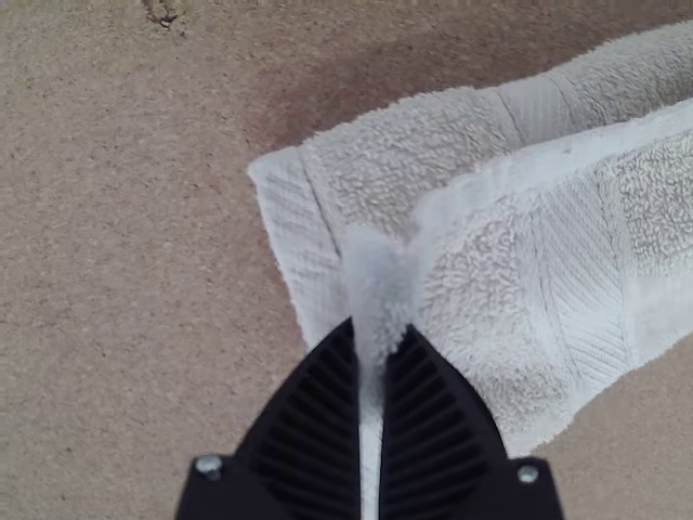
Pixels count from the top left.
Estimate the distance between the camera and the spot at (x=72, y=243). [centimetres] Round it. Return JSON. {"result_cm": 16}
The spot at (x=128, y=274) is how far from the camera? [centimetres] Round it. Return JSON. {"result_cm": 16}
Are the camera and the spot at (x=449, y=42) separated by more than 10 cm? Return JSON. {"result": true}
